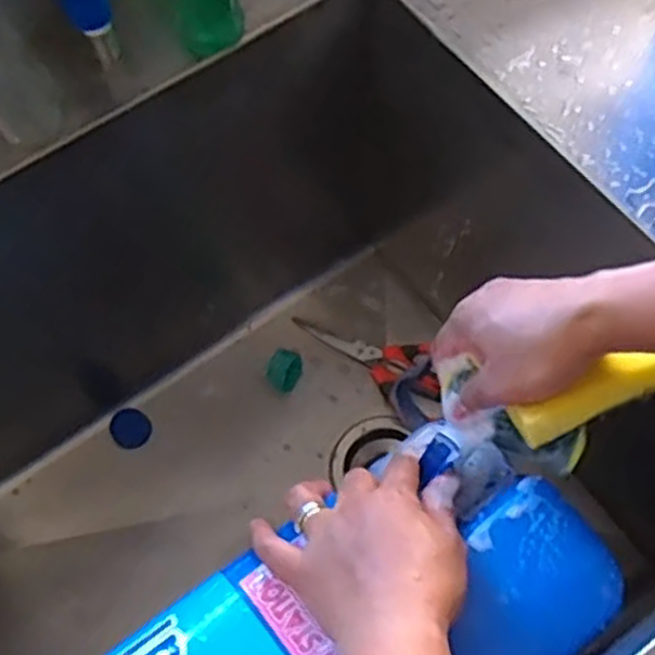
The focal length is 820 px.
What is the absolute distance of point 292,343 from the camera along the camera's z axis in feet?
2.961

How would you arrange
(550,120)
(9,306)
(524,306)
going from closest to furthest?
(524,306)
(550,120)
(9,306)

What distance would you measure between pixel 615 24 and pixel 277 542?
0.427 meters

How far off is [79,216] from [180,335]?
0.552 ft

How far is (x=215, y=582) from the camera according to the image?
0.479m

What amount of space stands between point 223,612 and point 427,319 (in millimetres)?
544

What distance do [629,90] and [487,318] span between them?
0.208 meters

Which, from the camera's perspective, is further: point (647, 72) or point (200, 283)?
point (200, 283)

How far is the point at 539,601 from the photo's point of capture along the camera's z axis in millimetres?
467

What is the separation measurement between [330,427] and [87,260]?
1.026 ft

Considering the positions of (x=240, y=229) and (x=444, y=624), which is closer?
(x=444, y=624)

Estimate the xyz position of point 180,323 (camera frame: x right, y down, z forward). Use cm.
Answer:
(-16.5, -0.4, 92.1)

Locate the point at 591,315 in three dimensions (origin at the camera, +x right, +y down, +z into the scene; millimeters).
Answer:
(139, -6, 430)

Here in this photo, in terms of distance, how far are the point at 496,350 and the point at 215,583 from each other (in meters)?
0.212

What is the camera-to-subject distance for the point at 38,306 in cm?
85.5

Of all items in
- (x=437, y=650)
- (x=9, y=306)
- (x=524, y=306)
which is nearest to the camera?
(x=437, y=650)

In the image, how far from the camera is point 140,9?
58.2 centimetres

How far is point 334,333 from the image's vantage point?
0.912 metres

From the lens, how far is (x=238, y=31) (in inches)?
22.77

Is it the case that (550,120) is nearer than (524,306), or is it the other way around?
(524,306)

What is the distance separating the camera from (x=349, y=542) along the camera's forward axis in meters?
0.439

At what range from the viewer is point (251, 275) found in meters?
0.933

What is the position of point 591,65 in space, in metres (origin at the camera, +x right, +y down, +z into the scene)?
(0.182, -0.180, 0.565)
